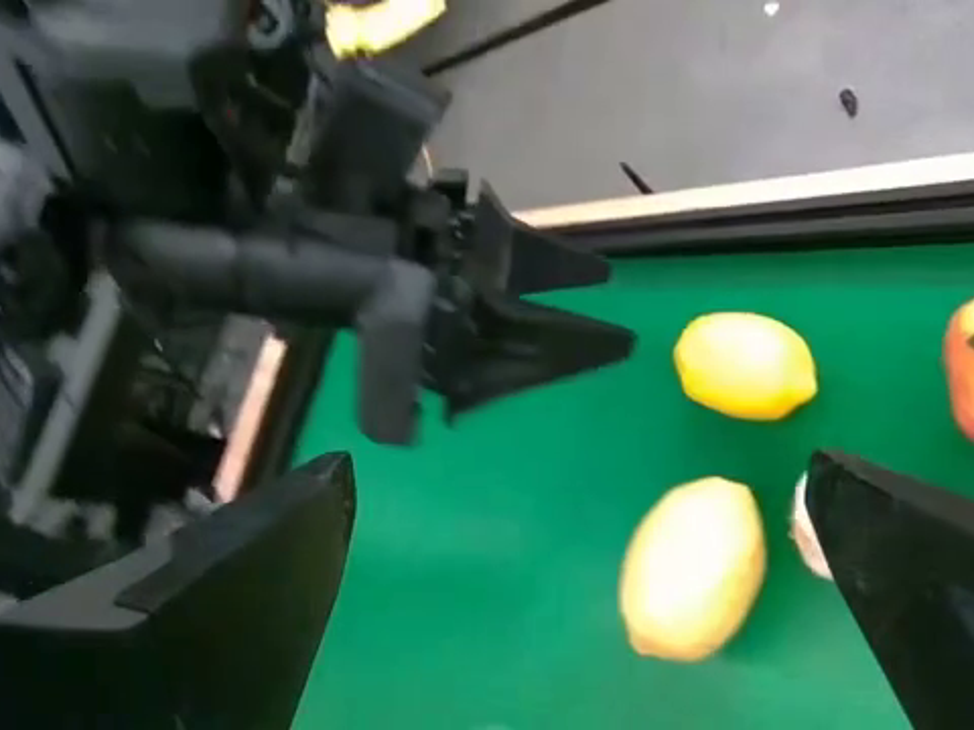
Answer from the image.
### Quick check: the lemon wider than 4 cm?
Yes.

